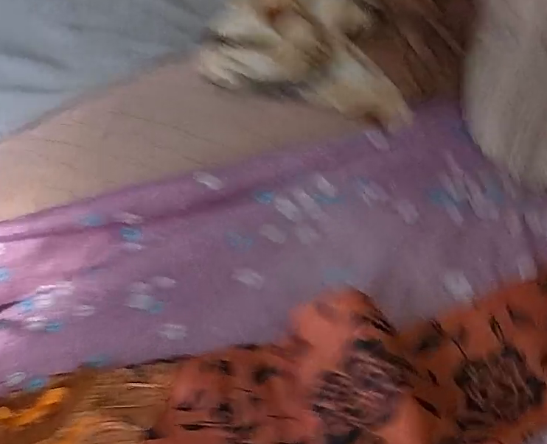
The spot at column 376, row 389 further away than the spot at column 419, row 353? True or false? False
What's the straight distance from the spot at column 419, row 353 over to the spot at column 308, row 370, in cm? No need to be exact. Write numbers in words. Ten centimetres
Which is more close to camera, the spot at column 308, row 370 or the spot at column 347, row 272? The spot at column 308, row 370
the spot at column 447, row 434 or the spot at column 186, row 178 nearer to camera The spot at column 447, row 434
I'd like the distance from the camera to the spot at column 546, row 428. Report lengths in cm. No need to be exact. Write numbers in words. Twenty-six centimetres
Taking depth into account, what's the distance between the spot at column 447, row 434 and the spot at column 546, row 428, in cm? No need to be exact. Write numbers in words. Nine centimetres
